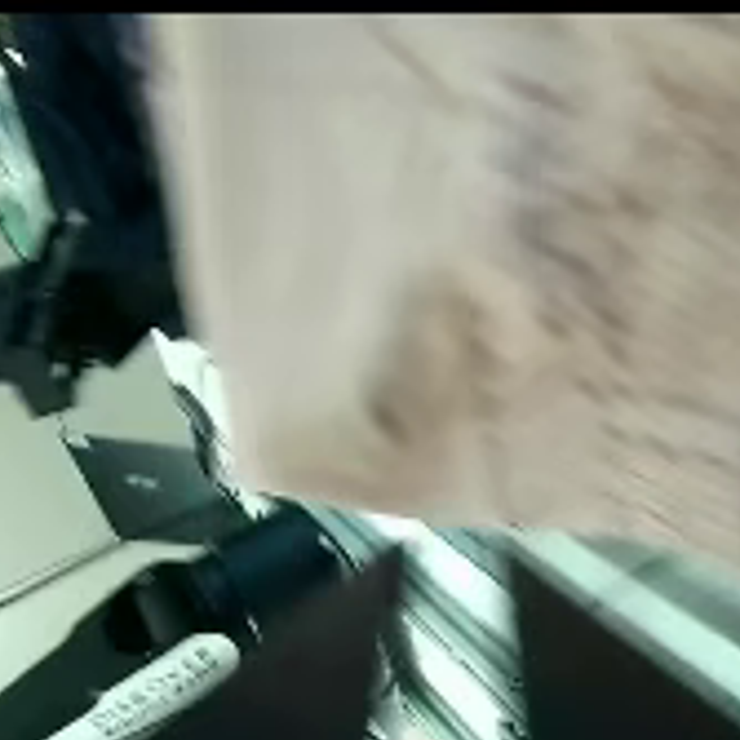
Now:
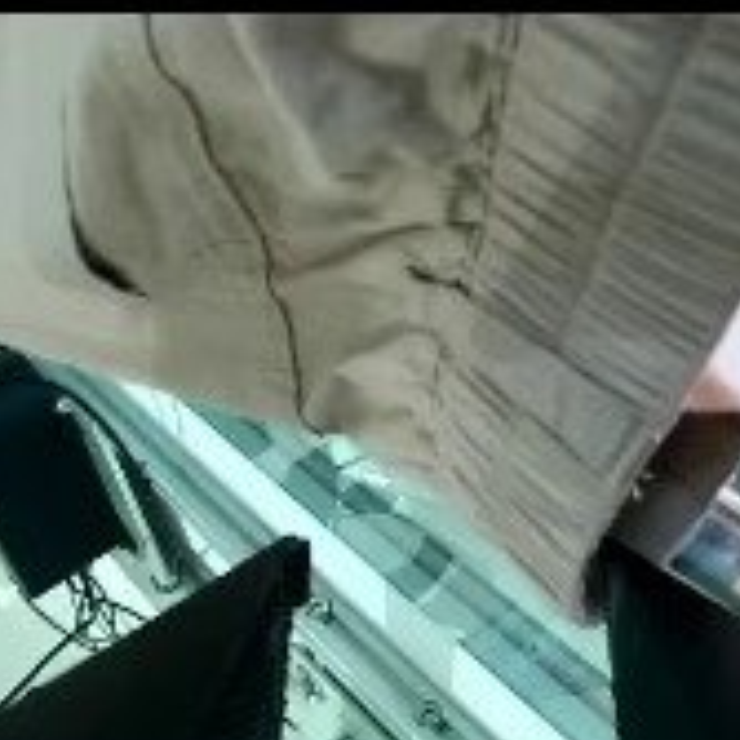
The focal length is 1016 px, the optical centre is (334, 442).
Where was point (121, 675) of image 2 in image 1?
on the gripper
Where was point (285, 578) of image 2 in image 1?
on the gripper
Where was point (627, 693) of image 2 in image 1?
on the gripper
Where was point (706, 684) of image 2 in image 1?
on the gripper
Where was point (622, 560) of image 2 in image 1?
on the gripper
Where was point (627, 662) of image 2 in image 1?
on the gripper
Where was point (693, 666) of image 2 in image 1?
on the gripper
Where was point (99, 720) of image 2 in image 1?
on the gripper
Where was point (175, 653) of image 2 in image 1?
on the gripper
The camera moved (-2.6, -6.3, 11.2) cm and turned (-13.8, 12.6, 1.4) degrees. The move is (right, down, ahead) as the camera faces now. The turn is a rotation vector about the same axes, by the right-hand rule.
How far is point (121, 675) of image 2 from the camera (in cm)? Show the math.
Match in image 1: it moves with the camera, so can't triangulate
Depth ≈ 11.2 cm
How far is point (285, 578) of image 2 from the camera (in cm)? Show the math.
Match in image 1: it moves with the camera, so can't triangulate
Depth ≈ 15.0 cm
